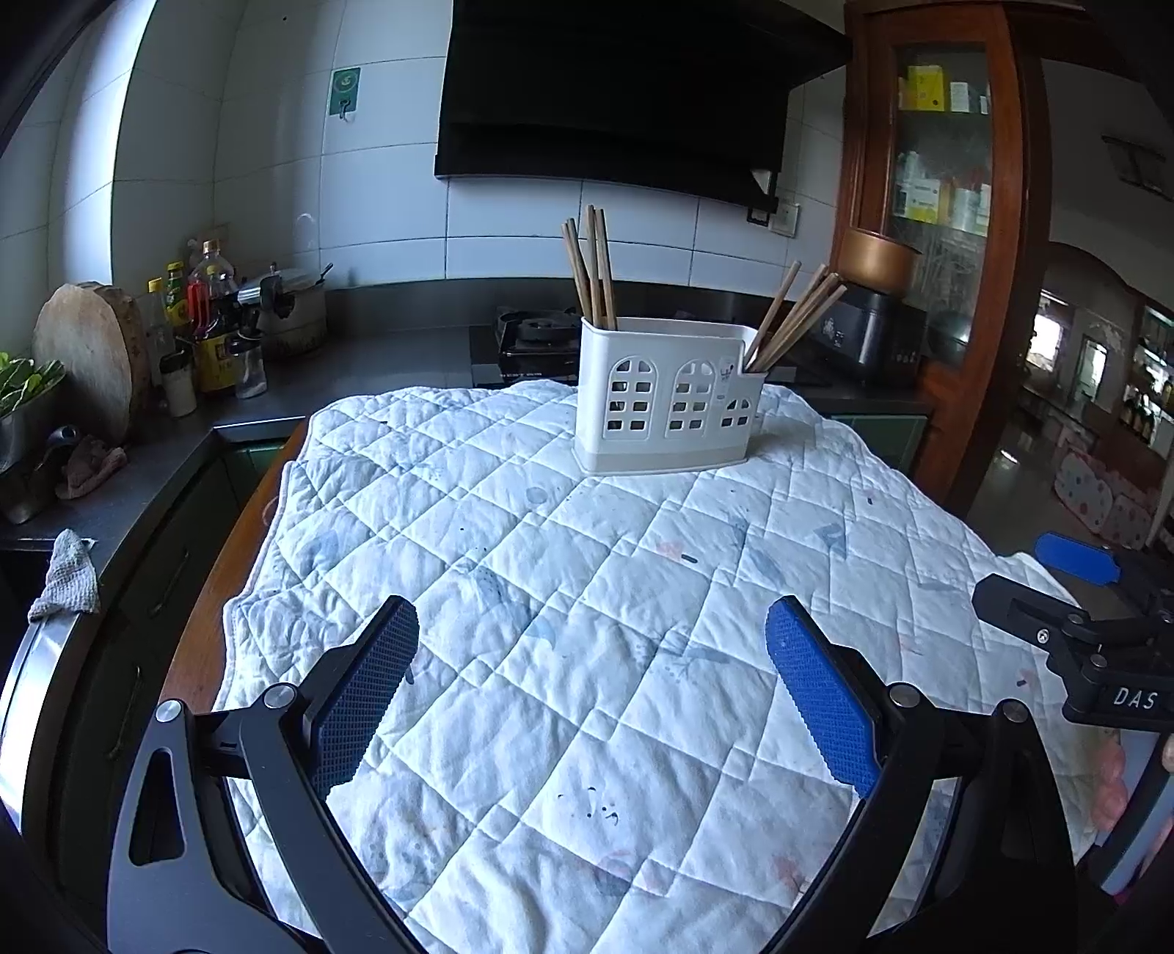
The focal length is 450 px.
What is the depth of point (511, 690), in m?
0.230
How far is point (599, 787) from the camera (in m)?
0.182
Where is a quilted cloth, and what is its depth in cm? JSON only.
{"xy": [593, 763], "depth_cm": 19.4}
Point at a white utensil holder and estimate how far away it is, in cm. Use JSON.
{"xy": [666, 395], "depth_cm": 41.1}
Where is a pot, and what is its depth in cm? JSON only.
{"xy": [878, 263], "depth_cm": 83.9}
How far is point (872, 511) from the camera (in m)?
0.419
